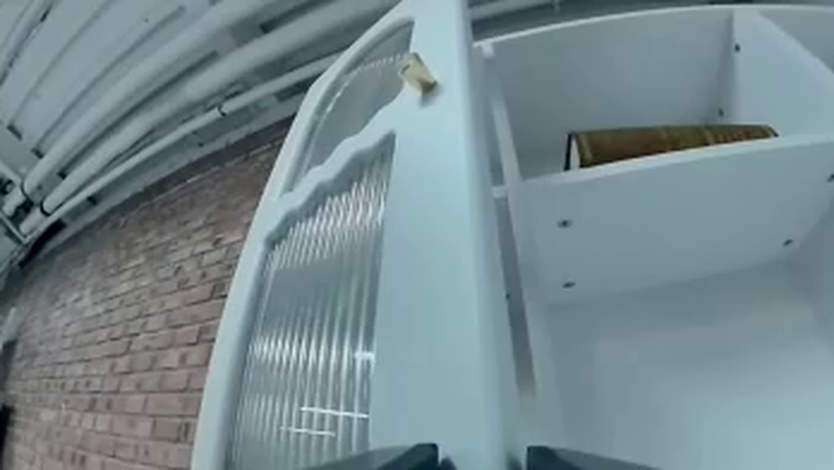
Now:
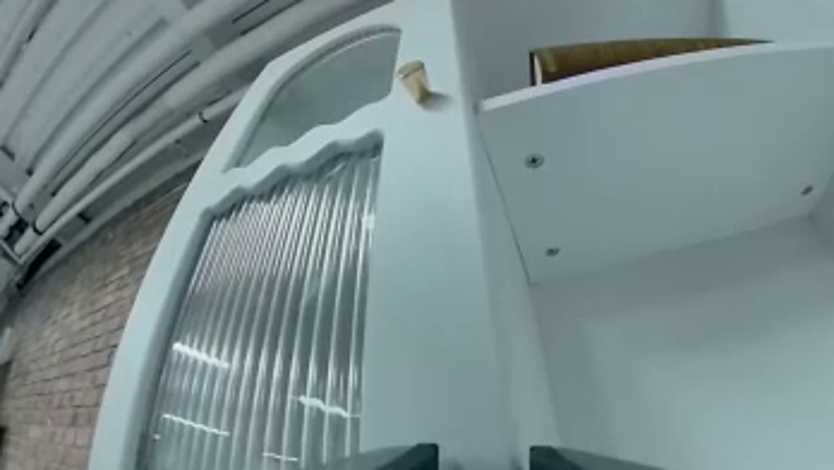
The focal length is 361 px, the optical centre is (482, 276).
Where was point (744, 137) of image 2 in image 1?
[736, 207]
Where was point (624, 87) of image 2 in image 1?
[645, 175]
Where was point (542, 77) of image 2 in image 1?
[579, 162]
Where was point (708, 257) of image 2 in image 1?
[698, 293]
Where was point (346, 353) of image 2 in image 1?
hidden
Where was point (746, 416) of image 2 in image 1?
[719, 427]
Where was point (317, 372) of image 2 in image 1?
hidden
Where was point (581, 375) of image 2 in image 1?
[588, 387]
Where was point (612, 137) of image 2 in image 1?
[630, 208]
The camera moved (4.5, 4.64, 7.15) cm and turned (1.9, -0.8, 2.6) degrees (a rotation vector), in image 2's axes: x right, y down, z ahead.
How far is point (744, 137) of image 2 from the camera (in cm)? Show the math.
Match in image 1: (736, 207)
Lens distortion: too large to triangulate
Depth ≈ 26.6 cm
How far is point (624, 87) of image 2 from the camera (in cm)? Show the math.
Match in image 1: (645, 175)
Lens distortion: too large to triangulate
Depth ≈ 22.8 cm
